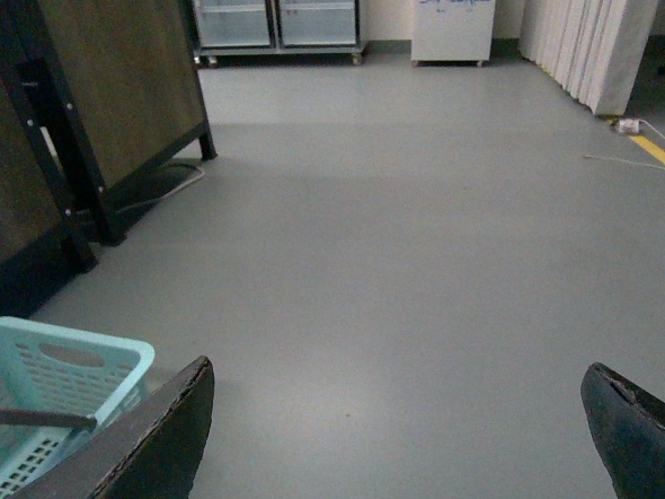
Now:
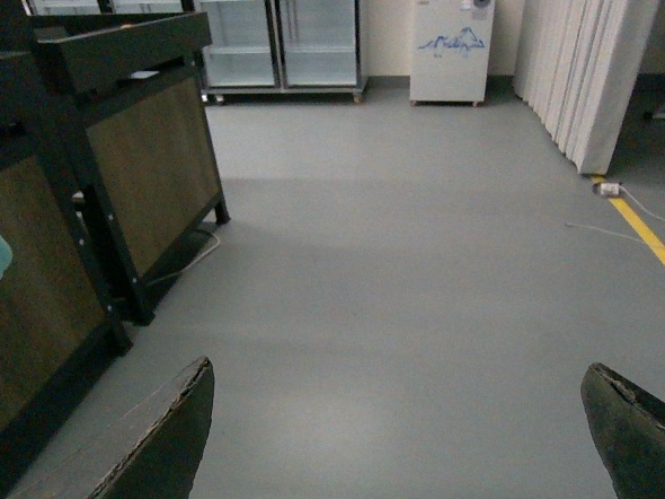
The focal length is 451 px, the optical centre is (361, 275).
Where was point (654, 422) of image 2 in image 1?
on the gripper
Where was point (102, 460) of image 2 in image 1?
on the gripper
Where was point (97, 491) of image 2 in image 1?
on the gripper
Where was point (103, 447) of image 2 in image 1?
on the gripper
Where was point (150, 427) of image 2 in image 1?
on the gripper
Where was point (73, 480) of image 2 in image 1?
on the gripper
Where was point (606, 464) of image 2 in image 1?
on the gripper
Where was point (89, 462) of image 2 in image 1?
on the gripper
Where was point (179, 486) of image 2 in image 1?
on the gripper
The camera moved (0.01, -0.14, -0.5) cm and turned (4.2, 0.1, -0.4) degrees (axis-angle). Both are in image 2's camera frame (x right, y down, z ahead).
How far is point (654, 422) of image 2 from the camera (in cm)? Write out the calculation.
In image 1: it moves with the camera, so can't triangulate
Depth by eye: about 7.8 cm
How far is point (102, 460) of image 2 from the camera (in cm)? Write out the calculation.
In image 1: it moves with the camera, so can't triangulate
Depth by eye: about 6.7 cm
